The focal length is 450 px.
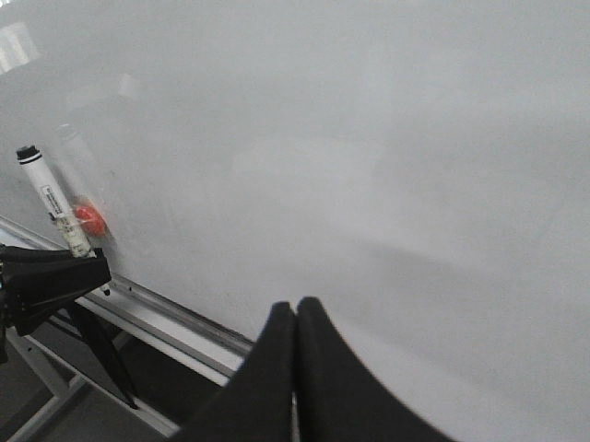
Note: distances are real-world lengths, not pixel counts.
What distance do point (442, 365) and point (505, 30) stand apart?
164mm

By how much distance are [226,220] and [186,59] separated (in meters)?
0.094

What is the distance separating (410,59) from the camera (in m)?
0.150

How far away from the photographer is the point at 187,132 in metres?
0.235

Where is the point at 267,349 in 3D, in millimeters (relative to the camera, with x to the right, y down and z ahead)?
(-6, 27, 87)

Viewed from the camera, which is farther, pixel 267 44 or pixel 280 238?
pixel 280 238

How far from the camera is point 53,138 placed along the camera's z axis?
32.6cm

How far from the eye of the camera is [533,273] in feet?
0.561

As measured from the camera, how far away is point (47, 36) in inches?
10.18

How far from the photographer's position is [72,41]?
9.74 inches

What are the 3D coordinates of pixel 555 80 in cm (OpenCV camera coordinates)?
(7.4, -3.8, 13.1)

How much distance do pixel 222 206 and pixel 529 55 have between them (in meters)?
0.173

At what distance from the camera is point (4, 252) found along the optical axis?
13.01 inches

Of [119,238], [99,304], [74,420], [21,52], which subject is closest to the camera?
[21,52]

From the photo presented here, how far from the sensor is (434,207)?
17.8 cm

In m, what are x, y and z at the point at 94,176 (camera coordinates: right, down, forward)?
(-0.145, -0.025, 0.323)

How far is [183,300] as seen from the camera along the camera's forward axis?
1.201 feet

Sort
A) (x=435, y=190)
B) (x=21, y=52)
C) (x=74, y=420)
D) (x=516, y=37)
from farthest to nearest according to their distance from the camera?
(x=74, y=420) → (x=21, y=52) → (x=435, y=190) → (x=516, y=37)

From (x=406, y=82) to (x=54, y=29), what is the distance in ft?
0.668

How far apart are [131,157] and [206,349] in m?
0.197

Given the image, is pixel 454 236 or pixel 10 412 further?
pixel 10 412

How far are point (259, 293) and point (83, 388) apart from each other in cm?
125.4

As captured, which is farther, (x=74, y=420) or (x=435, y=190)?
(x=74, y=420)
